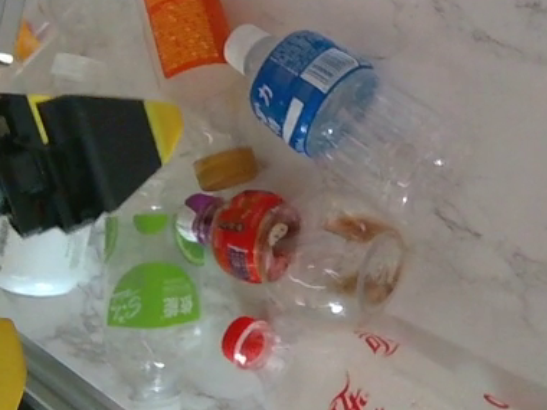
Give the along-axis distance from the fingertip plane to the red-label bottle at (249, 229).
203 mm
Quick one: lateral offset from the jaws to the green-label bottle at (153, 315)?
left: 95 mm
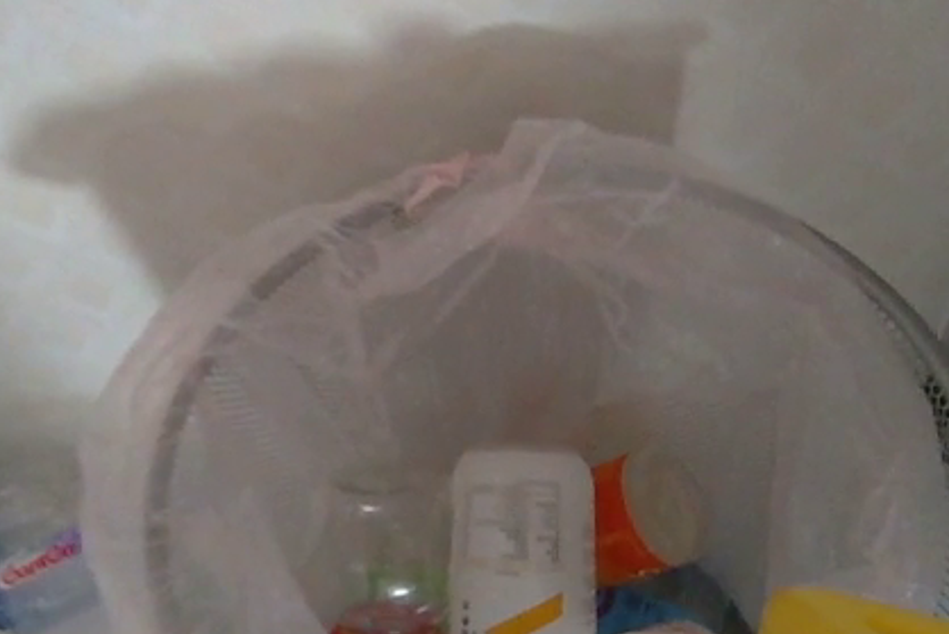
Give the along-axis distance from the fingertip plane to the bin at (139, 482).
179 mm
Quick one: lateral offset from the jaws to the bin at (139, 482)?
left: 76 mm
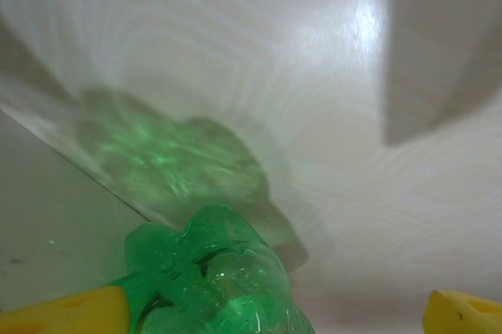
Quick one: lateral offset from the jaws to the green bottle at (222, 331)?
left: 16 mm
